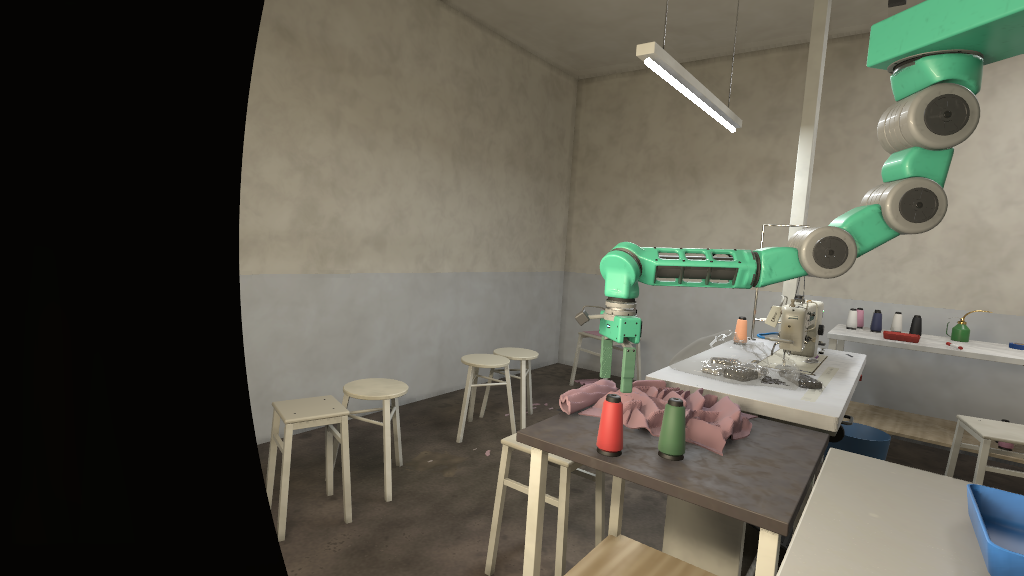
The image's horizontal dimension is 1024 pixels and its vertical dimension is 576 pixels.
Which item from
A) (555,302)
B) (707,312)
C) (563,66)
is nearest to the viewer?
(707,312)

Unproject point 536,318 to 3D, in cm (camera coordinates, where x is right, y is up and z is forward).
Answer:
(22.2, -27.7, 467.1)

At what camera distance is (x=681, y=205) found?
4.262 metres

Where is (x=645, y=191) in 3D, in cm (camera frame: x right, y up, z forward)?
(115.4, 83.4, 444.8)

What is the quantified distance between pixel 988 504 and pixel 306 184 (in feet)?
9.409

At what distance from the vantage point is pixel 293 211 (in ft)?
8.979

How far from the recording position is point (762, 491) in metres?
0.969

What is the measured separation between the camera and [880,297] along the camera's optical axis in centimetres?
346.7

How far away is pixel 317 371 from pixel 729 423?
238.0cm

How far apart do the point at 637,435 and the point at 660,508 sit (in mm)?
1308

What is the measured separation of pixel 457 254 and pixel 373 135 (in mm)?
1049

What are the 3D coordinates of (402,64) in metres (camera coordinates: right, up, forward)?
(-0.682, 1.391, 3.202)

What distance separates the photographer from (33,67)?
3.4 cm

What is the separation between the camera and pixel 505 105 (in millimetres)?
4026

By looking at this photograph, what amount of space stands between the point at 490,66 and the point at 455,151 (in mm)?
755

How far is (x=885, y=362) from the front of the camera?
345.8cm

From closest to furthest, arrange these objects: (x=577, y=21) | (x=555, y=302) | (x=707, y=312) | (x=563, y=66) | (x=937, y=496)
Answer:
(x=937, y=496)
(x=577, y=21)
(x=707, y=312)
(x=563, y=66)
(x=555, y=302)

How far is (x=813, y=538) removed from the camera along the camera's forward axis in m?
0.488

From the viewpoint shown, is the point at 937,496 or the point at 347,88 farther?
the point at 347,88

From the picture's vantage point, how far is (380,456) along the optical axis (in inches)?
104.70

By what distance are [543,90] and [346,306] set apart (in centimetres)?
257.5

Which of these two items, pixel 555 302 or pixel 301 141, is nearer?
pixel 301 141
